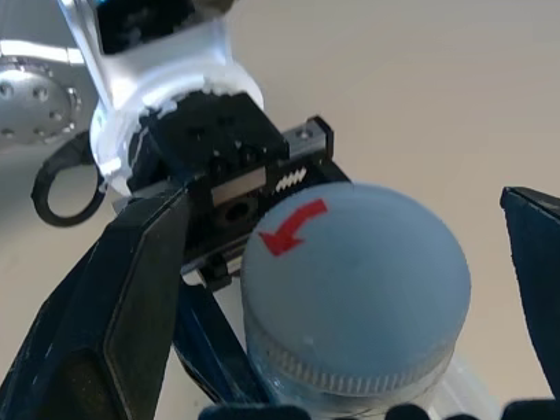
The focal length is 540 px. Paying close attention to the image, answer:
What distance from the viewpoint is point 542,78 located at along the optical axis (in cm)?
57.0

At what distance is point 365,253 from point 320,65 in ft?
1.62

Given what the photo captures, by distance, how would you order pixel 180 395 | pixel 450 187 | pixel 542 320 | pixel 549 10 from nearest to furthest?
1. pixel 542 320
2. pixel 180 395
3. pixel 450 187
4. pixel 549 10

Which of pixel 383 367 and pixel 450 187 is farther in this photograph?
pixel 450 187

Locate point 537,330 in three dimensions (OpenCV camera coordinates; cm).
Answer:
(5.1, 2.4, 10.5)

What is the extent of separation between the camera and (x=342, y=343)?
0.390ft

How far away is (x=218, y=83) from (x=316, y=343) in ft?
0.35

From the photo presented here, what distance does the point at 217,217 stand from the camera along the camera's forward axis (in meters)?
0.19

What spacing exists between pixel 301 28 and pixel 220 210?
526 millimetres

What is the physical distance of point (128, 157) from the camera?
7.55 inches

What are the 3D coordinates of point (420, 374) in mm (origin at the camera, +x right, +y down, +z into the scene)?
(31, 36, 121)

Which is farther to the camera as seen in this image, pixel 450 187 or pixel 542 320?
pixel 450 187

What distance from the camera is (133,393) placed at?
8.9cm

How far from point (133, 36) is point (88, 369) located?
106 millimetres

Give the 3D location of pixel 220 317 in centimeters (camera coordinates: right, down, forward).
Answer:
(-1.8, 3.2, 16.3)

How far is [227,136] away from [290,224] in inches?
1.82

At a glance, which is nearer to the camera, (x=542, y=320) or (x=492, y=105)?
(x=542, y=320)

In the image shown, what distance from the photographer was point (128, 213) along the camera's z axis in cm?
11.2

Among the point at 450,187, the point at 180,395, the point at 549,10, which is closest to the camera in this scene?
the point at 180,395

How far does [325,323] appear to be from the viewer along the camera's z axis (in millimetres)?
121

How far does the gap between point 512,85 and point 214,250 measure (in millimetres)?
483

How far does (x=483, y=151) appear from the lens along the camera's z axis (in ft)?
1.59

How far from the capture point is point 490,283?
38.6 centimetres
